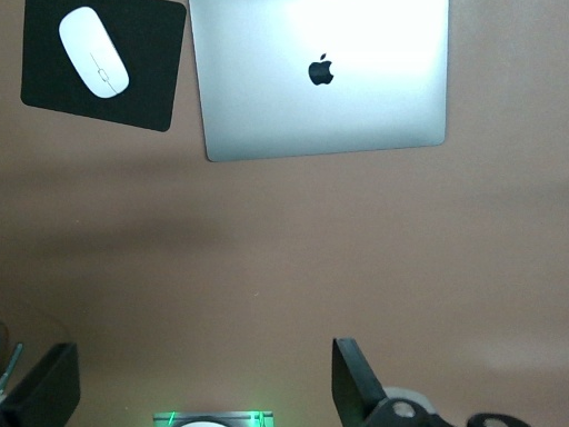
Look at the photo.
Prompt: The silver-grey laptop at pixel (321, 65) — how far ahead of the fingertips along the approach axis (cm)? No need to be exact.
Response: about 38 centimetres

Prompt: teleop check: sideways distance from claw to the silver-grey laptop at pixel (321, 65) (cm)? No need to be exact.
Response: 12 centimetres right

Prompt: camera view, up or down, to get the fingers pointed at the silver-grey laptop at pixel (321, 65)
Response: up

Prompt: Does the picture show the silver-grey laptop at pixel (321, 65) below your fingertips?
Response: no

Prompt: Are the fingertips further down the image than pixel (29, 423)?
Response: no

